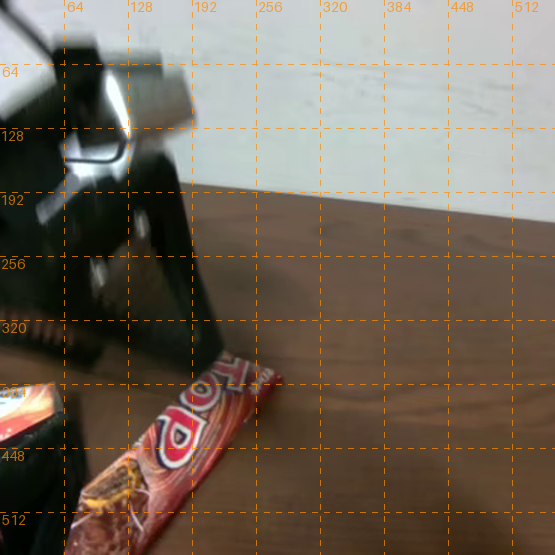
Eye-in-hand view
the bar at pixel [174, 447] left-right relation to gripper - Left.
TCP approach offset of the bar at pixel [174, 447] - 128 millimetres.
